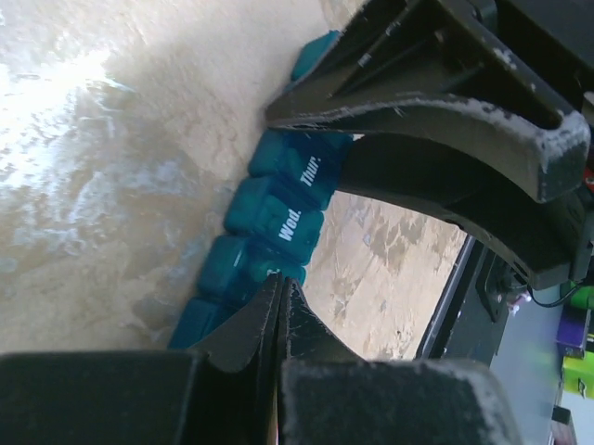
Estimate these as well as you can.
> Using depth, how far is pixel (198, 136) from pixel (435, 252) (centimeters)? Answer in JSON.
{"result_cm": 24.4}
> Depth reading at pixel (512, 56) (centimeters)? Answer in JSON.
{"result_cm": 8.4}
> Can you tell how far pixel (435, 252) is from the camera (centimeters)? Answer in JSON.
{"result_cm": 32.3}
